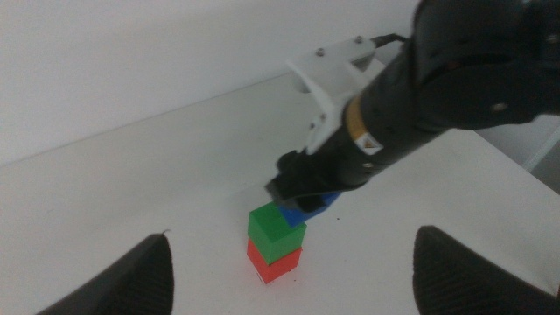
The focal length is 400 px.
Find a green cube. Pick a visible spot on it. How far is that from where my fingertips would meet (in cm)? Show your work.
Where the fingertips would meet: pixel (296, 254), depth ≈ 11.9 cm
Green cube: pixel (276, 239), depth ≈ 44.4 cm
Ahead = object depth - fingertip depth = 44.4 - 11.9 = 32.5 cm
Right of the fingertips ≈ -1.2 cm
Down from the fingertips ≈ 6.1 cm
Straight-line distance = sqrt(ahead^2 + right^2 + down^2) = sqrt(32.5^2 + (-1.2)^2 + 6.1^2) = 33.1 cm
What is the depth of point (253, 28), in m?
0.697
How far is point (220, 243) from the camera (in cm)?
54.3
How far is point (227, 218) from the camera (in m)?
0.570
